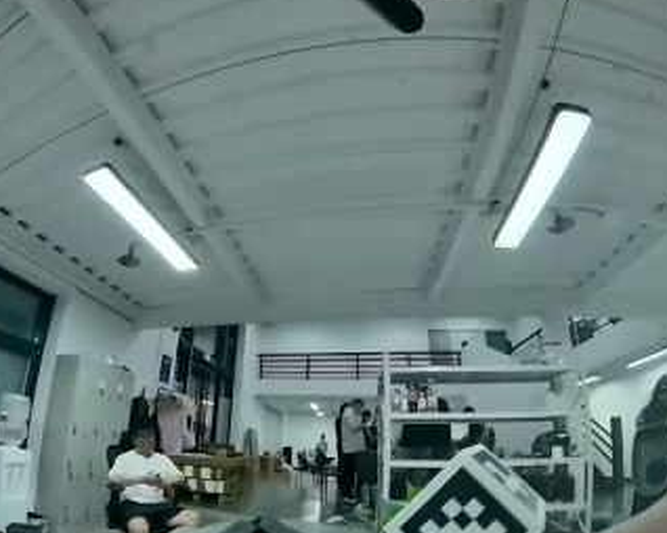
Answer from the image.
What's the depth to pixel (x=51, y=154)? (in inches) 66.4 inches
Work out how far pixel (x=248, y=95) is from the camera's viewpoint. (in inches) 67.5 inches
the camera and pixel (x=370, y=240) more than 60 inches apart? Yep
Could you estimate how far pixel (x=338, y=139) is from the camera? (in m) 2.048 meters
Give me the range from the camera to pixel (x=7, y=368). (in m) 1.947 meters
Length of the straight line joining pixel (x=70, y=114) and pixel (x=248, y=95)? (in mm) 1076 millimeters
